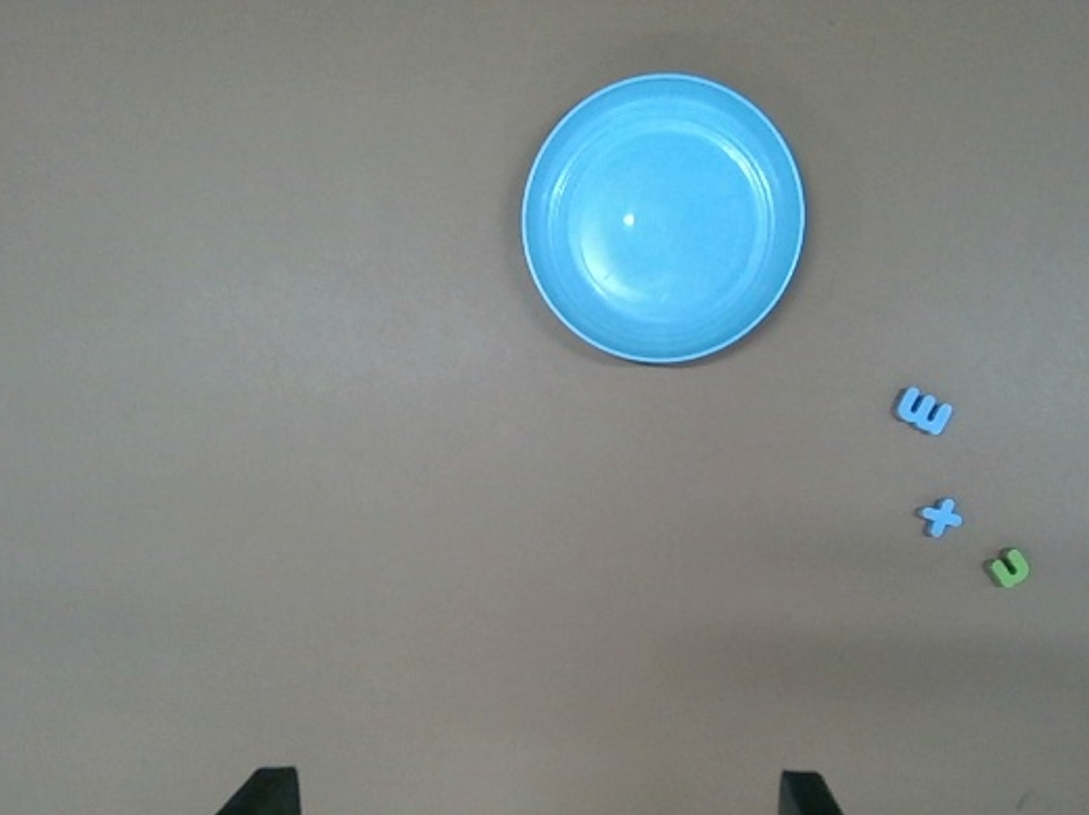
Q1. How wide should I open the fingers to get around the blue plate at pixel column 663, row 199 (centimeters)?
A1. around 19.9 cm

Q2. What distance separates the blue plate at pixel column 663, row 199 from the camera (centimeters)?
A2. around 59.0 cm

